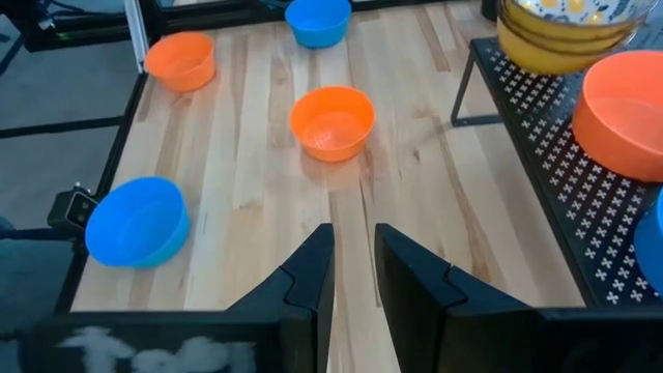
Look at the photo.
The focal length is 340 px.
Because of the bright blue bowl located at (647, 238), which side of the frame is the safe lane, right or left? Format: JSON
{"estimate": "left"}
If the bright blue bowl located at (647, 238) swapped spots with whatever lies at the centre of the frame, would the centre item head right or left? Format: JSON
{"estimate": "right"}
